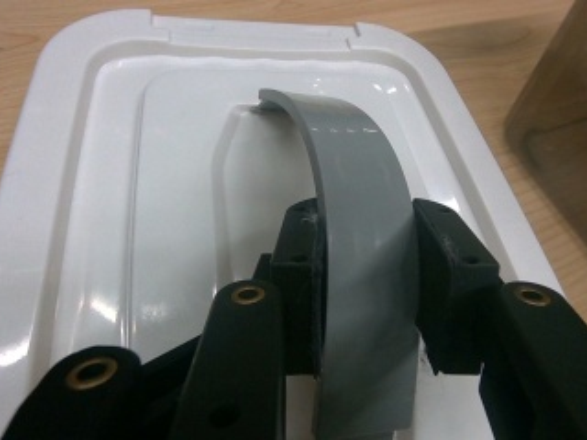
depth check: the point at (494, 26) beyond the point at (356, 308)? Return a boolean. true
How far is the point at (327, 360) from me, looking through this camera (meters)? 0.082
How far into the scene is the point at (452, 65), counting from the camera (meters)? 0.254
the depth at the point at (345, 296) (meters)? 0.084
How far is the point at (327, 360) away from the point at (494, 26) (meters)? 0.302
